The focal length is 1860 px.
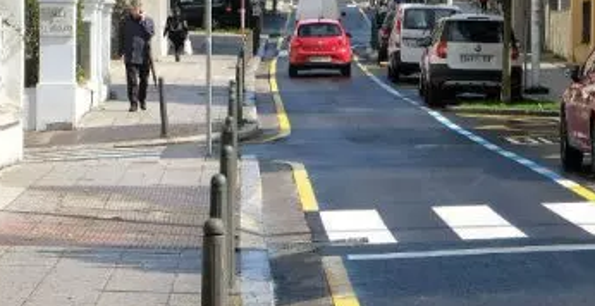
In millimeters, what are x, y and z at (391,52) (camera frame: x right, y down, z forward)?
(2422, -2601, 48109)

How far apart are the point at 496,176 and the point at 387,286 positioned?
344 inches

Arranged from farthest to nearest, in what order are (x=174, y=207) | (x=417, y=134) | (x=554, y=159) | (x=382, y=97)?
(x=382, y=97) → (x=417, y=134) → (x=554, y=159) → (x=174, y=207)

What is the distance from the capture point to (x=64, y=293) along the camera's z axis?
38.6ft

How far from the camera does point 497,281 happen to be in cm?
1273

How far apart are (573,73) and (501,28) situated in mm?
15860

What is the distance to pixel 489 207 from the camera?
58.1ft

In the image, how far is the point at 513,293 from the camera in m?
12.1

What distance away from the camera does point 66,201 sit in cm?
1799

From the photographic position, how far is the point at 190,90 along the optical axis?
41.8m

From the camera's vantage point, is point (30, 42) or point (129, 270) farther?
point (30, 42)

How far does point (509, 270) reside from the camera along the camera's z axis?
13238 mm

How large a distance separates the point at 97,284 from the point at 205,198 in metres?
6.36

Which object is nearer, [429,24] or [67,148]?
[67,148]

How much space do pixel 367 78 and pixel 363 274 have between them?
121 feet

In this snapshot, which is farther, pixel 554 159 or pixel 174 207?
pixel 554 159

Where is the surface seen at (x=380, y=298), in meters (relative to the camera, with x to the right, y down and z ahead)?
(0.54, 0.94, 12.13)

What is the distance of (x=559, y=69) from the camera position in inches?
2074

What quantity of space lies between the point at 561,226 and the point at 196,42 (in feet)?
176

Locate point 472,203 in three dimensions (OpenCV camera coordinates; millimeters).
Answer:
(1695, 494, 18072)

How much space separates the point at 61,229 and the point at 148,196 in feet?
10.4

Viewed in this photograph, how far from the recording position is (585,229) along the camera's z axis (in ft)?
51.7

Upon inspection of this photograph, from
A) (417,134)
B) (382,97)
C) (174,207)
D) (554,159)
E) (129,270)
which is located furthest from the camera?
(382,97)
